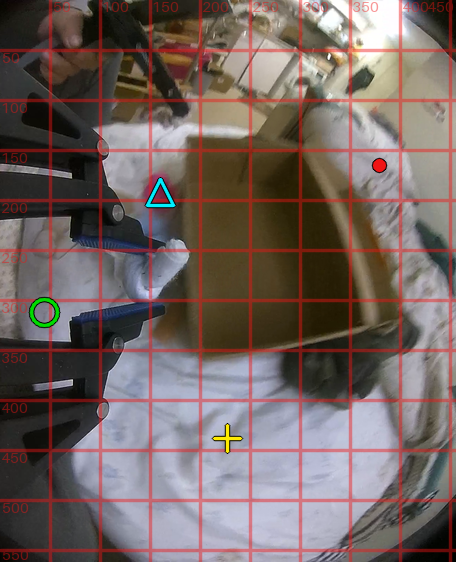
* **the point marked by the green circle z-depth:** 0.194 m
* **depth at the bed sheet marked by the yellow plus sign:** 0.219 m
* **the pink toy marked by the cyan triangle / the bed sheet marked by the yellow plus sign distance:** 0.342 m
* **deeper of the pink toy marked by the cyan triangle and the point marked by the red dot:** the point marked by the red dot
